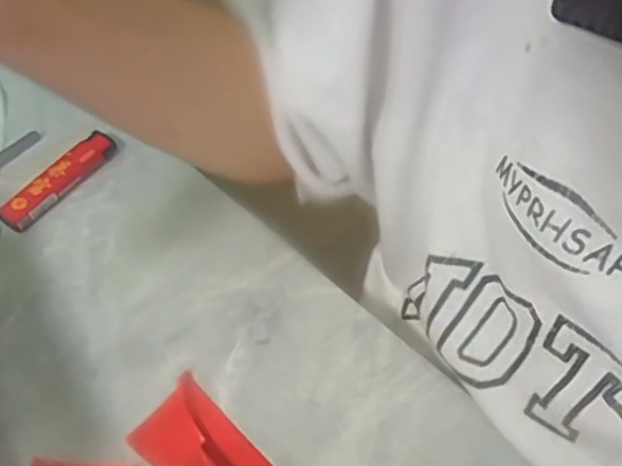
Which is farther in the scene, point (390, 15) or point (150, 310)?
point (150, 310)

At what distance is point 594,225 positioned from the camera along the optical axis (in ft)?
0.70

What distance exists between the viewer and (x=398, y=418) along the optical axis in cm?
29.1

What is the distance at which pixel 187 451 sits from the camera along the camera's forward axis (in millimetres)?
270

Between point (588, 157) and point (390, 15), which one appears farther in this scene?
point (390, 15)

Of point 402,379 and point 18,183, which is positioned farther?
point 18,183

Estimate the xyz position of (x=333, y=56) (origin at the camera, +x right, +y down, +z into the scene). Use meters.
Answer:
(0.009, -0.073, 0.266)

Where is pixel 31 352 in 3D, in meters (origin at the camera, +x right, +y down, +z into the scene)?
(-0.140, 0.059, 0.296)

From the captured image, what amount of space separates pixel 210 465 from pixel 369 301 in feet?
0.47

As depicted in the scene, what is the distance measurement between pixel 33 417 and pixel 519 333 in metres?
0.22

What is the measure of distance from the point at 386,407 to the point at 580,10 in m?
0.18

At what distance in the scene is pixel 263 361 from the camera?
301 millimetres

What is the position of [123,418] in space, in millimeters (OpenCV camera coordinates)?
(-88, 87, 280)

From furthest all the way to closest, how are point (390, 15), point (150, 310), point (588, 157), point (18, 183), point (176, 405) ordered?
point (18, 183) → point (150, 310) → point (176, 405) → point (390, 15) → point (588, 157)

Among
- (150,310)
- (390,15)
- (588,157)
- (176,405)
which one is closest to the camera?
(588,157)

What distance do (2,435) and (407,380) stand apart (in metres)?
0.19

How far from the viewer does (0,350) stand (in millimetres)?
295

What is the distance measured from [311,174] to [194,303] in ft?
0.29

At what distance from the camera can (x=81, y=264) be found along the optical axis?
32.7 centimetres

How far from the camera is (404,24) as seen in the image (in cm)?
25.7

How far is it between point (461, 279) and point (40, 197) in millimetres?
231

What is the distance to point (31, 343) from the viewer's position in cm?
29.9

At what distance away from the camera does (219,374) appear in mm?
296
